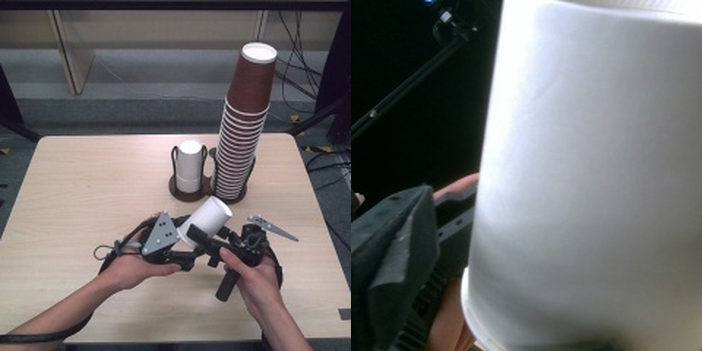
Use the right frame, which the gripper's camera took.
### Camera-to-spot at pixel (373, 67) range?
~1.34 m

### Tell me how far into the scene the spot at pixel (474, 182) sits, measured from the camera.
~0.15 m

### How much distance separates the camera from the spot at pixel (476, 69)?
~1.44 m

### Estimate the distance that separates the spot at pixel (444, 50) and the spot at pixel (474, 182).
~1.40 m

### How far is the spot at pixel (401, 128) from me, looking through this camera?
~1.43 m

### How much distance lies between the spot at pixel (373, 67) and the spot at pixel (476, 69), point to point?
~0.41 m

